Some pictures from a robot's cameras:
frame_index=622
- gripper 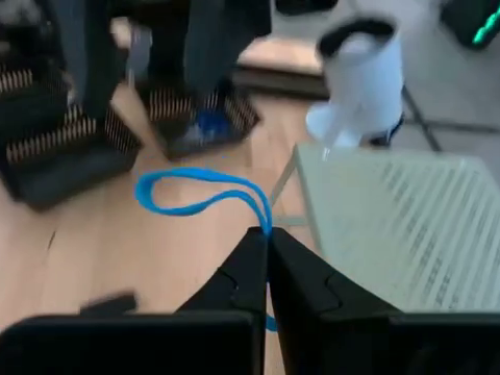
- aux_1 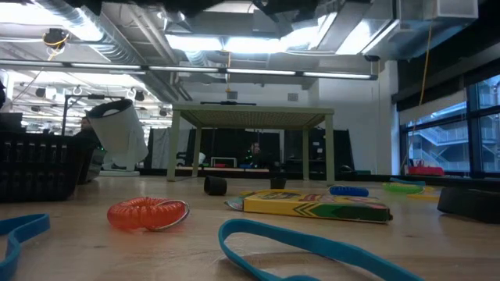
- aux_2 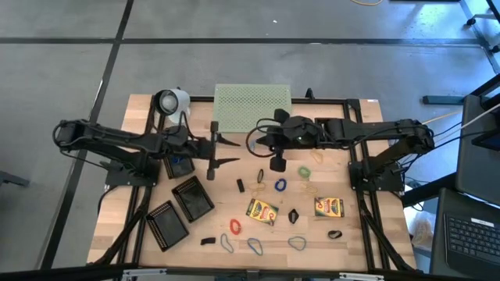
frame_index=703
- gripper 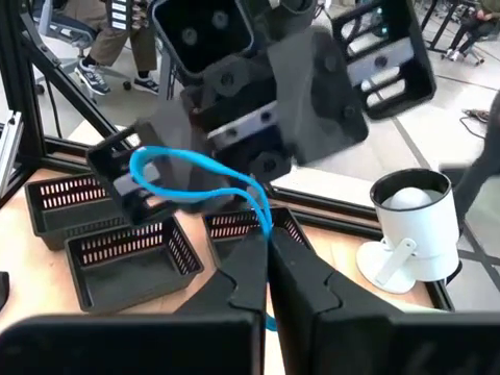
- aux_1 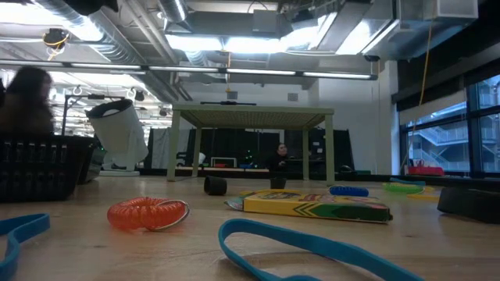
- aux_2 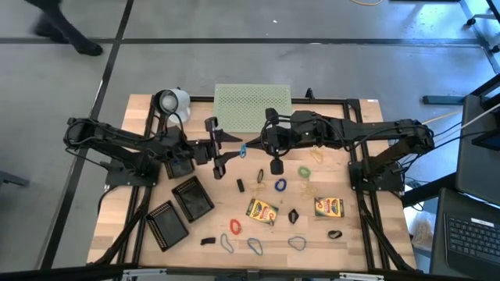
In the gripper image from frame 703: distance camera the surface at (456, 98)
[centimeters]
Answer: 423.9
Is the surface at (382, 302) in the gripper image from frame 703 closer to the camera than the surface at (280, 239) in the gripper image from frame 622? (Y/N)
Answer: Y
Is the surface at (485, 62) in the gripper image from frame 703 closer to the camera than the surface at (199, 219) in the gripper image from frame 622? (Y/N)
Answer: N
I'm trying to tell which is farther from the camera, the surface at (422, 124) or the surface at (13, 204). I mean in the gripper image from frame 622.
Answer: surface at (422, 124)
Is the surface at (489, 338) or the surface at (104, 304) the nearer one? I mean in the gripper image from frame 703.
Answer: surface at (489, 338)
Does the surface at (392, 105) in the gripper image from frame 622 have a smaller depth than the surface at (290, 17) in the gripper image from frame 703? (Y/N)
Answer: N
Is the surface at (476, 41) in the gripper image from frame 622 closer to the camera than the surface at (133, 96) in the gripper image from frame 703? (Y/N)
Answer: N
